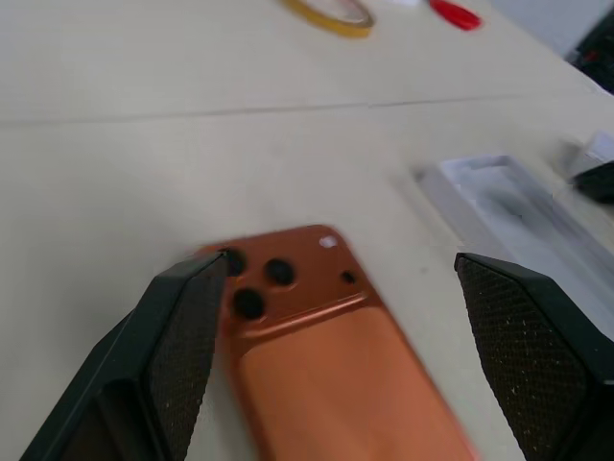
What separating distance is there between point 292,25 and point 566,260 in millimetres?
298

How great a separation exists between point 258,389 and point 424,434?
64 millimetres

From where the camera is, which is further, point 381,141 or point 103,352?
point 381,141

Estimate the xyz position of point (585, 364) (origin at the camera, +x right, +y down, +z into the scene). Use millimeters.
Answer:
(43, 21, 58)

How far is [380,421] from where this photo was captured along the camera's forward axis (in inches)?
5.37

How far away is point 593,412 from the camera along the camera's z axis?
0.06 m

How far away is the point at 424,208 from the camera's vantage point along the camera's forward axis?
240 millimetres

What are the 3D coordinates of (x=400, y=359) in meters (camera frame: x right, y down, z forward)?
(0.037, 0.053, 0.156)

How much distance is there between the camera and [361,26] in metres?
0.38

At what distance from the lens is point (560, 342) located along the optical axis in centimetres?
6.3

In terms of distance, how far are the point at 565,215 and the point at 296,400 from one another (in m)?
0.26

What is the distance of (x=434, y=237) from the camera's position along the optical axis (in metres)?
0.23

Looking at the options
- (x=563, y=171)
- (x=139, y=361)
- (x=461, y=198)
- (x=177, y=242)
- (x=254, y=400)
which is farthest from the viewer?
(x=563, y=171)

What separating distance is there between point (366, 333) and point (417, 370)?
1.00 inches

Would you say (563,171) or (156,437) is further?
(563,171)

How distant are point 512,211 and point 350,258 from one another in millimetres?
157

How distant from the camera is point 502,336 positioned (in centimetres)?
8.1

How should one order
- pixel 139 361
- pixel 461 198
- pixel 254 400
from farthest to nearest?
1. pixel 461 198
2. pixel 254 400
3. pixel 139 361

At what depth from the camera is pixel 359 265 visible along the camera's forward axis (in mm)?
179

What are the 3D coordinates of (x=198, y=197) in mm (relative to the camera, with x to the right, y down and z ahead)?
(-53, -16, 180)

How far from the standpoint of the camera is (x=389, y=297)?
184mm

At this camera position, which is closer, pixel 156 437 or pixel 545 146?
pixel 156 437

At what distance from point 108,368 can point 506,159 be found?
315mm
